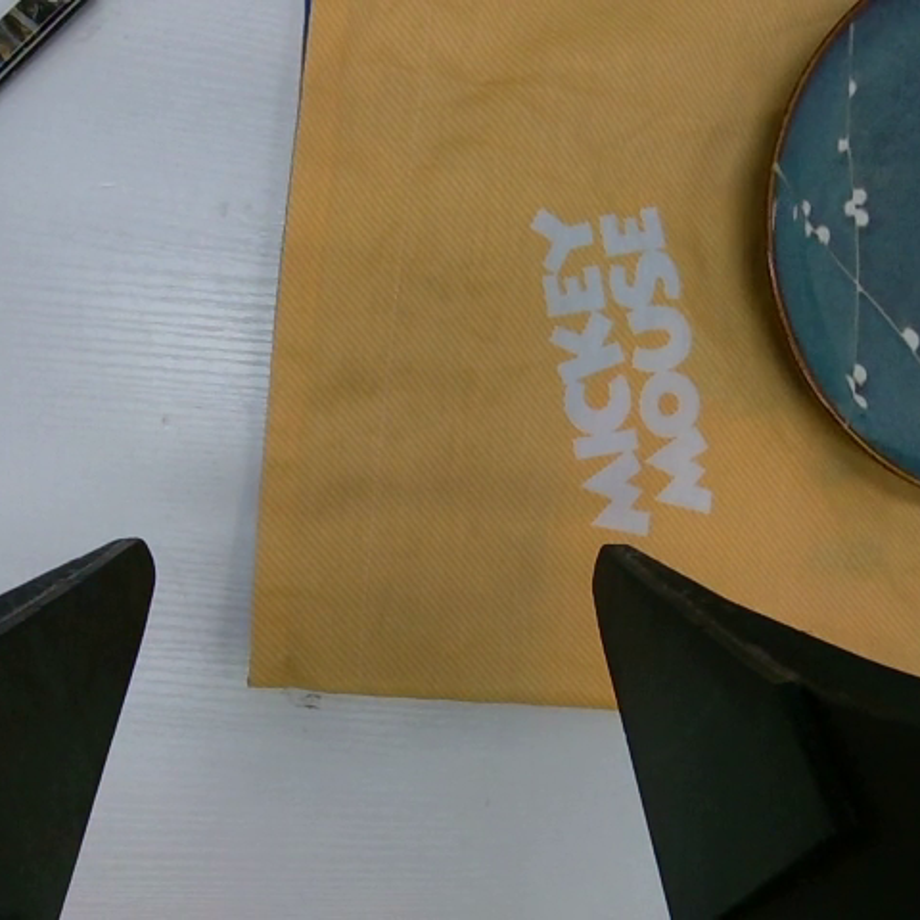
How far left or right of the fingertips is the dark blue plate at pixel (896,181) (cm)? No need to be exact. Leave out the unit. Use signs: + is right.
20

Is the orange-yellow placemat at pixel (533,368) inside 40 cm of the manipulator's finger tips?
yep

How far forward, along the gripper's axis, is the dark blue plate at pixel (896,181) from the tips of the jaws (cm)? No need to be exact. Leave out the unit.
19

